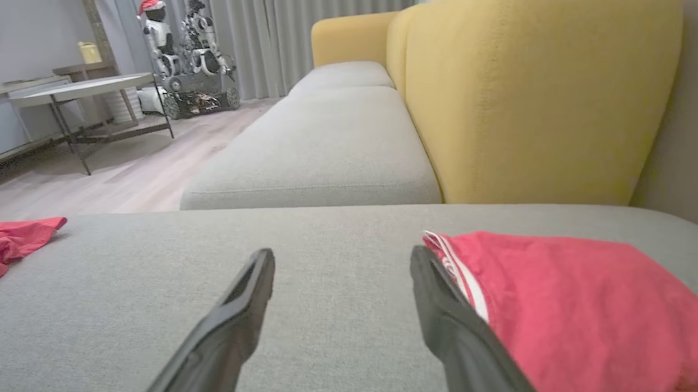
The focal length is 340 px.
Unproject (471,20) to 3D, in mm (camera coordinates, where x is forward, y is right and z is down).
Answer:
(605, 207, -295)

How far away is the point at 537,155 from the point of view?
570 mm

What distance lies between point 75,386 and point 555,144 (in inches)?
26.73

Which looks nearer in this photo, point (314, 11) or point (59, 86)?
point (59, 86)

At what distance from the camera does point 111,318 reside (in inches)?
12.10

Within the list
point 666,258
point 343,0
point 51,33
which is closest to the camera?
point 666,258

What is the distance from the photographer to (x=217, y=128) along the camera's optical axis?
2725 mm

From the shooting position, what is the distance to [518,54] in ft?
1.707

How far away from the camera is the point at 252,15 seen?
3.606 meters

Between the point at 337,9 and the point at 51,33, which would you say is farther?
the point at 337,9

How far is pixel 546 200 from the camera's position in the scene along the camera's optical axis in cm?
60.3

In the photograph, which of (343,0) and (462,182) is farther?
(343,0)

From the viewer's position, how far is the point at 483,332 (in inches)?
2.97

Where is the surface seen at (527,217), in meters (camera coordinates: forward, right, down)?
(0.447, 0.233, 0.028)

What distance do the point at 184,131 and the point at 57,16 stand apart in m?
1.562

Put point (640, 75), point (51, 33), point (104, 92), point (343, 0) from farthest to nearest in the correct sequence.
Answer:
point (343, 0) → point (51, 33) → point (104, 92) → point (640, 75)

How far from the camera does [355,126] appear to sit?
933 mm

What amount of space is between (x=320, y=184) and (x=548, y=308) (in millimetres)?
494

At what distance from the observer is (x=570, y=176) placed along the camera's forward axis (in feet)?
1.909

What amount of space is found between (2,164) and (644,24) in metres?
3.461

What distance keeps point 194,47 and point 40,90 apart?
1454mm

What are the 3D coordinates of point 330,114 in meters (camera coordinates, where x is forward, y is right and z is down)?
(1.077, -0.059, -0.250)

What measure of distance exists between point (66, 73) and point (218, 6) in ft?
5.403
